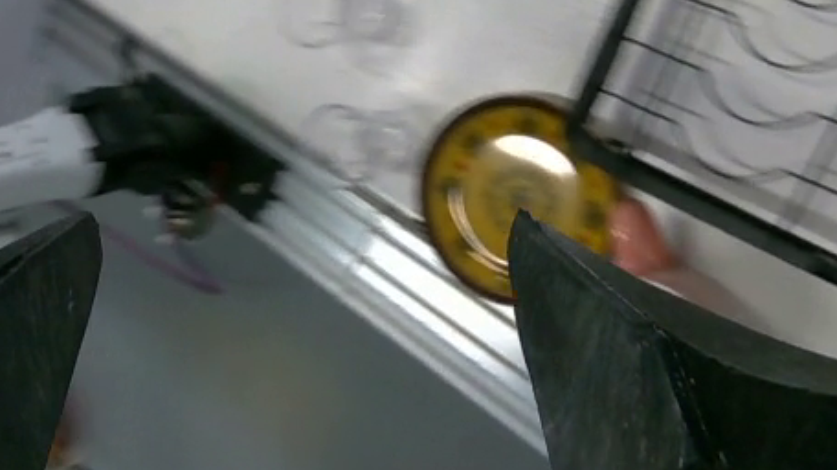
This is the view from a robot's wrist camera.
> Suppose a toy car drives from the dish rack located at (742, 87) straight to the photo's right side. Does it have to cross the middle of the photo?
No
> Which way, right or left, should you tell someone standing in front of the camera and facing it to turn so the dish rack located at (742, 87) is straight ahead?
Left
